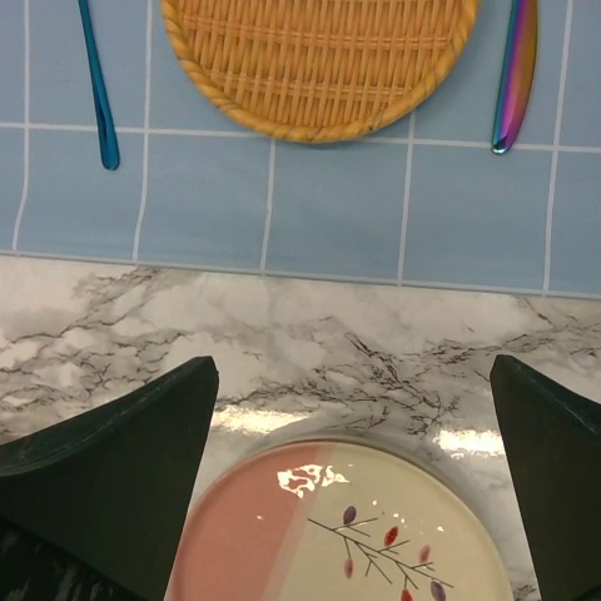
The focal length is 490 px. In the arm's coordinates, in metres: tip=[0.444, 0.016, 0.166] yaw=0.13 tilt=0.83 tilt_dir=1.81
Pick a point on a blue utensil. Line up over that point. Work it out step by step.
Blue utensil: at (108, 140)
Going straight down, the gripper lands at: (391, 324)
Gap right in the image ~ -0.176 m
Gap up in the image ~ 0.116 m
Image right, in the arm's axes = (cos(yaw), sin(yaw)) = (cos(0.13), sin(0.13)) = (0.992, 0.130)
Image up, in the arm's axes = (-sin(yaw), cos(yaw)) = (-0.130, 0.992)
Move = gap right * image right + gap up * image up = -0.176 * (0.992, 0.130) + 0.116 * (-0.130, 0.992) = (-0.190, 0.092) m
Target = tip + move = (0.444, 0.016) + (-0.190, 0.092) = (0.254, 0.108) m
Length of the move = sqrt((-0.190)**2 + 0.092**2) = 0.211 m
Lined up to begin with (within 0.02 m)? 0.211 >= 0.02, so no
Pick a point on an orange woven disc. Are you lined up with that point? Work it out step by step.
Orange woven disc: at (299, 69)
Going straight down, the gripper lands at: (391, 324)
Gap right in the image ~ -0.049 m
Gap up in the image ~ 0.147 m
Image right, in the arm's axes = (cos(yaw), sin(yaw)) = (cos(0.13), sin(0.13)) = (0.992, 0.130)
Image up, in the arm's axes = (-sin(yaw), cos(yaw)) = (-0.130, 0.992)
Move = gap right * image right + gap up * image up = -0.049 * (0.992, 0.130) + 0.147 * (-0.130, 0.992) = (-0.068, 0.139) m
Target = tip + move = (0.444, 0.016) + (-0.068, 0.139) = (0.376, 0.155) m
Length of the move = sqrt((-0.068)**2 + 0.139**2) = 0.155 m
Lined up (within 0.02 m)? 0.155 >= 0.02, so no
